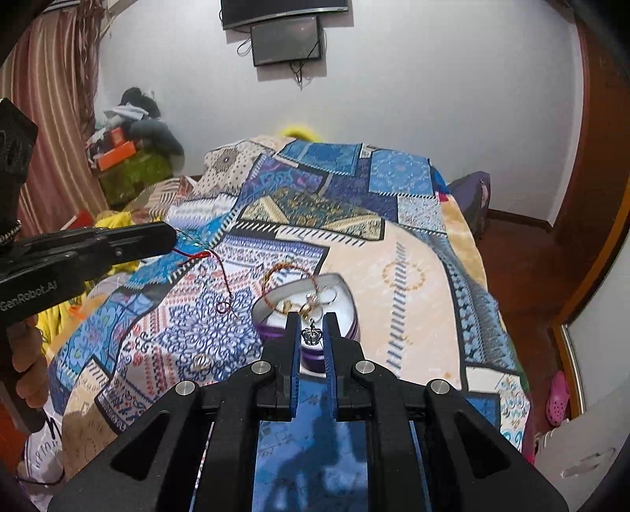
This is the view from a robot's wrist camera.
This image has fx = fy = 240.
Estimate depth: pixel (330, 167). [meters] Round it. approximately 0.74 m
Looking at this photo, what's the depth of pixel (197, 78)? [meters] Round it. approximately 1.16 m
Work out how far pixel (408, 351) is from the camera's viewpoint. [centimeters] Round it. approximately 19 cm
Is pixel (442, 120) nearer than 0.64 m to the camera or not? no
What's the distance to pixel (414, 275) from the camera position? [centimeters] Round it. approximately 27 cm
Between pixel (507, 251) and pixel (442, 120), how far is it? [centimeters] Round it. approximately 92 cm
